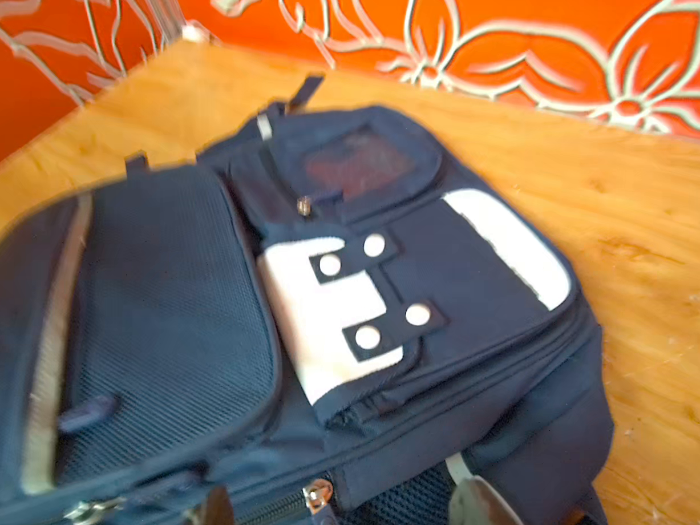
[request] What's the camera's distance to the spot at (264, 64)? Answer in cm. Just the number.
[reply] 61.5
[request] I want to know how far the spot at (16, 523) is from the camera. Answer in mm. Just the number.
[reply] 150
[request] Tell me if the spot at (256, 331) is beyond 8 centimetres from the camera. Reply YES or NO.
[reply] YES
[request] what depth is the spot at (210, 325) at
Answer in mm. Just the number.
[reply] 207
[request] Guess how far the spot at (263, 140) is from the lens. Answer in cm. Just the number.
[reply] 37.9
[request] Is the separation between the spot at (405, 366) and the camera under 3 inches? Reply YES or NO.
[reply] NO
